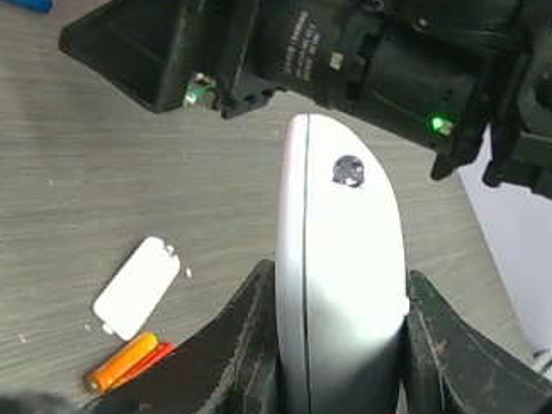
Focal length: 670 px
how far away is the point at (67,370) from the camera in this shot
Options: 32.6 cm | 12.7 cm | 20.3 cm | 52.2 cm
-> 32.6 cm
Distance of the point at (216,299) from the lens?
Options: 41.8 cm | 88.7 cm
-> 41.8 cm
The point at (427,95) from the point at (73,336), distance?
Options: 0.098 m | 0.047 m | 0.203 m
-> 0.203 m
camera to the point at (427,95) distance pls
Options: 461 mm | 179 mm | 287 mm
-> 287 mm
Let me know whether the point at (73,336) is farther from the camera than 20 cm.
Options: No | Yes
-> Yes
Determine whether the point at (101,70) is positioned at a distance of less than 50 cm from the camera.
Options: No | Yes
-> Yes
